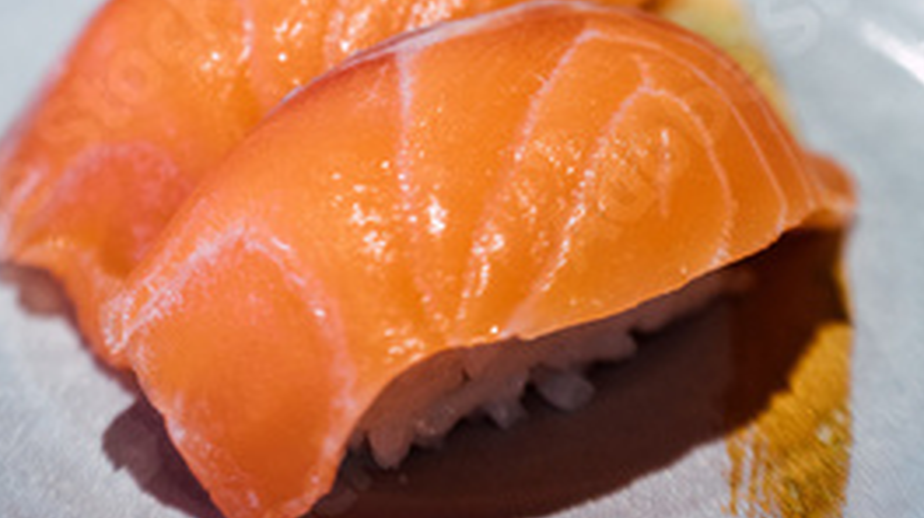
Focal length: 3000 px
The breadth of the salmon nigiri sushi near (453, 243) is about 0.034 meters.
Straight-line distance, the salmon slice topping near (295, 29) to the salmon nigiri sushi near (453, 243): 0.033 meters.
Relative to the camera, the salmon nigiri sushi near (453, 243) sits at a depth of 0.255 meters.
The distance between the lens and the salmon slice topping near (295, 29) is 0.279 meters.
